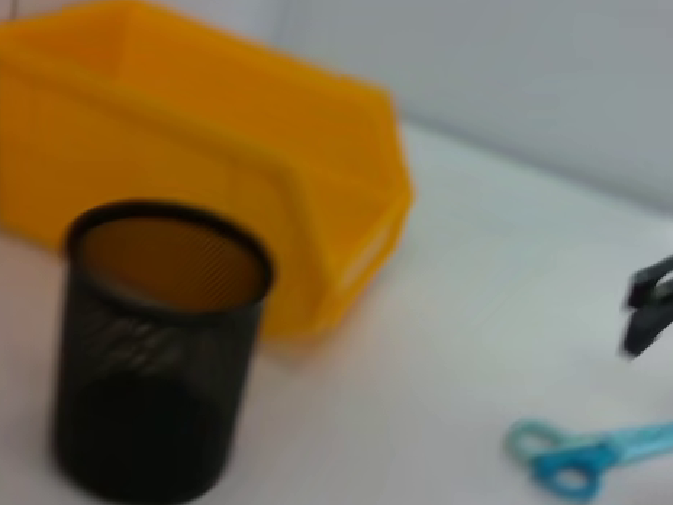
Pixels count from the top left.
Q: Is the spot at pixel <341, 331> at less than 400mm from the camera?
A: No.
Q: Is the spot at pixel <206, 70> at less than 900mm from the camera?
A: Yes.
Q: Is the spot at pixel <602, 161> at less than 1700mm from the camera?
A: Yes.
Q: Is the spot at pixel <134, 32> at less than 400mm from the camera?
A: No.
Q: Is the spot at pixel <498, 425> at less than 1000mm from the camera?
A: Yes.
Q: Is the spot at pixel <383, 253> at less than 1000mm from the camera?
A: Yes.
